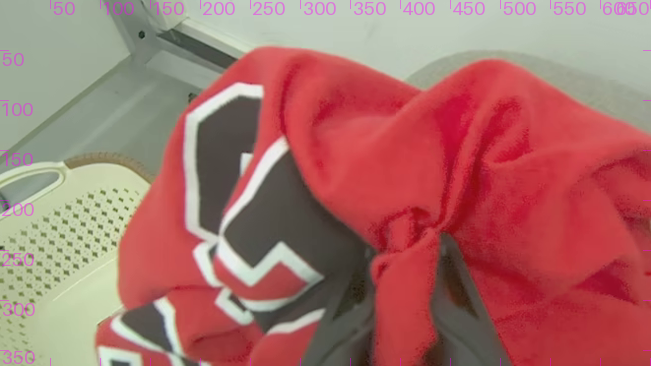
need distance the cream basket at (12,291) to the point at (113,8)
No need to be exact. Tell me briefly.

Straight line: 43 cm.

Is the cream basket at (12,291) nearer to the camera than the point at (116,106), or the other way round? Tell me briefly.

The cream basket at (12,291) is the nearer one.

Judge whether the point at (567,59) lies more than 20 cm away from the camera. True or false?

true

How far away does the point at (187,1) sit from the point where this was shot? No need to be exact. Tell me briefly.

I'd estimate 73 cm.

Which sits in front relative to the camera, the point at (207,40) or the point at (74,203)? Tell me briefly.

Closer: the point at (74,203)

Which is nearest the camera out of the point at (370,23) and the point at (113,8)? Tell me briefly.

The point at (370,23) is in front.

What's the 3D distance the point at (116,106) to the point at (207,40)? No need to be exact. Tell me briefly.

I'd say 20 cm.

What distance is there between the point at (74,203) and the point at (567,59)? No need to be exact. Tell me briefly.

Just about 55 cm.

